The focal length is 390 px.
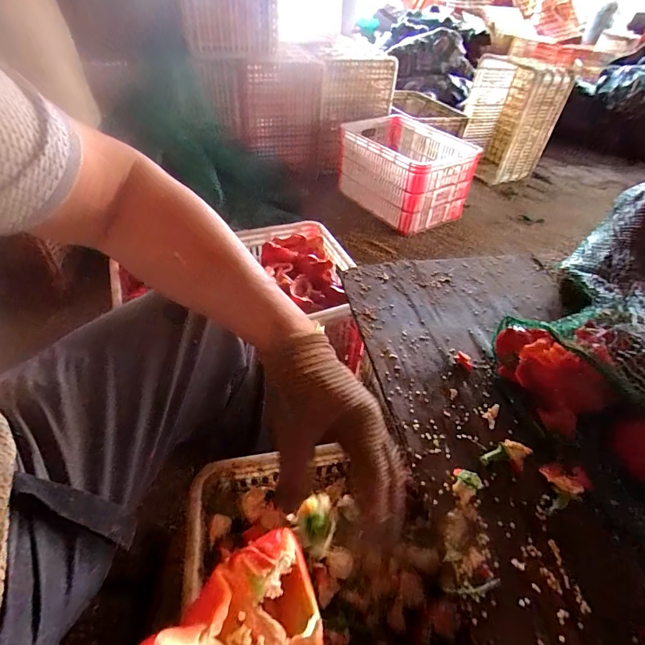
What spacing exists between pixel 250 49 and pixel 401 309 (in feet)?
3.676

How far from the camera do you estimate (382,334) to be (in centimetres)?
63.8

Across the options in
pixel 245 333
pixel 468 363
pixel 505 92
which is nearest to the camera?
pixel 245 333

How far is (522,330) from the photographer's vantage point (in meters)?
0.579

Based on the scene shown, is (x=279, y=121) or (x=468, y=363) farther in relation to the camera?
(x=279, y=121)

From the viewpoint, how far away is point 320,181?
1.743m

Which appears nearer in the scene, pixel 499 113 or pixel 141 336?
pixel 141 336

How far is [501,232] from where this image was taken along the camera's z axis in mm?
1656

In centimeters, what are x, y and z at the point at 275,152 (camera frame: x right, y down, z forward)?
(-20.3, -72.7, 167.1)

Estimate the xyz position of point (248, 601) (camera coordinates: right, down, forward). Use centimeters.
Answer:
(-4.5, 17.0, 23.7)

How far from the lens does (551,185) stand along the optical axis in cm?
201.7

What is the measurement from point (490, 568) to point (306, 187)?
1617 mm

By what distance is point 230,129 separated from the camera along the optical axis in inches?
61.73

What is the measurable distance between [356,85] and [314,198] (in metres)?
0.471

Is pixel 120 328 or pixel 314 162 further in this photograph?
pixel 314 162

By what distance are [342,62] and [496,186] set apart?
2.982ft

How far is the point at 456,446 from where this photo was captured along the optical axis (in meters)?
0.500

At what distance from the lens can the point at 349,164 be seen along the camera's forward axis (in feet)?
5.167

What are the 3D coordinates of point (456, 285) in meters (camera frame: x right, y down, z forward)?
(0.255, -0.071, 0.740)

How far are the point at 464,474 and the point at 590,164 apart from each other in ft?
7.764

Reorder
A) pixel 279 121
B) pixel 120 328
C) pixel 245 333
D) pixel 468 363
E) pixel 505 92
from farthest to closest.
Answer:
pixel 505 92, pixel 279 121, pixel 468 363, pixel 120 328, pixel 245 333

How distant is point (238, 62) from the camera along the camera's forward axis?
1315 mm

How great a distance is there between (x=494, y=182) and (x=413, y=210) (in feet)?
2.277
